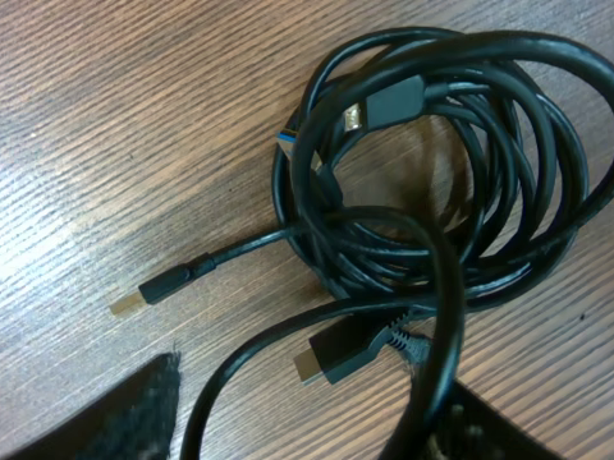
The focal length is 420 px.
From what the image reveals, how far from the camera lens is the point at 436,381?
0.08 metres

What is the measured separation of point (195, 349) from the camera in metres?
0.18

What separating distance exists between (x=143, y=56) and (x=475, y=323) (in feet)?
0.64

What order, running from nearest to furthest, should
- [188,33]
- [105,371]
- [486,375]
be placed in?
[188,33], [105,371], [486,375]

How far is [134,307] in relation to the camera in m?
0.18

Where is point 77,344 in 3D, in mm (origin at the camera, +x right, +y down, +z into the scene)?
(-98, 49, 175)

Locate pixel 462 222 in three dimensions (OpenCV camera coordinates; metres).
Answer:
(0.068, -0.003, 0.183)

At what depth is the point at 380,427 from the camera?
21.3cm

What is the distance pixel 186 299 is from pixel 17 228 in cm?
7.2

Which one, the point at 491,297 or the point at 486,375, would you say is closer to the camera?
the point at 491,297

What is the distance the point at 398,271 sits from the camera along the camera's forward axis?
17.0cm

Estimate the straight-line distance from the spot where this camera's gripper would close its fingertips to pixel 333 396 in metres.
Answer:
0.12

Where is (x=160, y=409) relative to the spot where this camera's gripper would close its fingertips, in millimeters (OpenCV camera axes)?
(-27, 2, -14)

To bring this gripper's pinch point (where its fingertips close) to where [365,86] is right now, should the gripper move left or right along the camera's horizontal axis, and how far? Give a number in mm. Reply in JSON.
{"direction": "right", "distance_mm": 17}

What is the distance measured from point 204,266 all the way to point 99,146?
0.06 metres

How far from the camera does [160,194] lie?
16.9cm

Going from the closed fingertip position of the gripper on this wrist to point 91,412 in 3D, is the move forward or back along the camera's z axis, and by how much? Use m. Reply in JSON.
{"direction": "back", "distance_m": 0.031}

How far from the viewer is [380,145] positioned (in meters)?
0.18

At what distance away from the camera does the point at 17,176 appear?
158 mm

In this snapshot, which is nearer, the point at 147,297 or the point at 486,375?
the point at 147,297

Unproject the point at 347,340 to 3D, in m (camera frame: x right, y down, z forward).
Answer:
(0.016, 0.045, 0.170)

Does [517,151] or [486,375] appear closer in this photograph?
[517,151]

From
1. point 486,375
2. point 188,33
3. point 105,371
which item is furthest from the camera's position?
point 486,375

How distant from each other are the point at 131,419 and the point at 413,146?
0.514ft

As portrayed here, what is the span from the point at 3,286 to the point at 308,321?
0.13 meters

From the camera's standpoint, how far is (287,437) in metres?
0.20

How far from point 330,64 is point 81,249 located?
126mm
